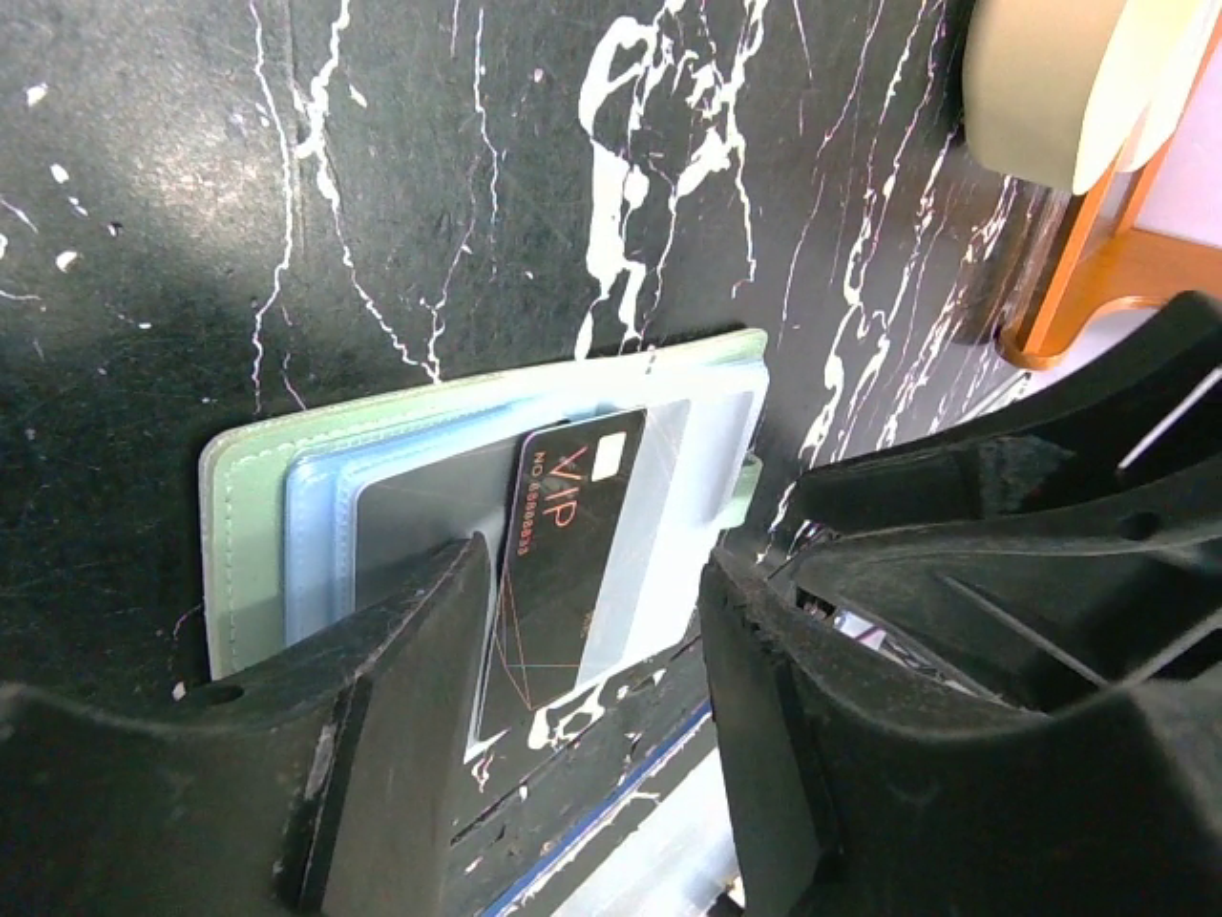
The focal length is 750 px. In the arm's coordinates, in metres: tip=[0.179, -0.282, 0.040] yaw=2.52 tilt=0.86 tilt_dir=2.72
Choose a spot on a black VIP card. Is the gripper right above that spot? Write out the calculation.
Black VIP card: at (575, 467)
Where the gripper would land: (530, 520)
Gap right in the image ≈ 0.014 m
Gap up in the image ≈ 0.006 m
Image right, in the arm's axes = (cos(yaw), sin(yaw)) = (cos(2.52), sin(2.52)) = (-0.813, 0.582)
Image up, in the arm's axes = (-sin(yaw), cos(yaw)) = (-0.582, -0.813)
Move = gap right · image right + gap up · image up = 0.014 · (-0.813, 0.582) + 0.006 · (-0.582, -0.813) = (-0.015, 0.003) m
Target = tip + move = (0.179, -0.282) + (-0.015, 0.003) = (0.164, -0.279) m
Distance to move = √((-0.015)² + 0.003²) = 0.015 m
Lined up (within 0.02 m)? 0.015 < 0.02, so yes
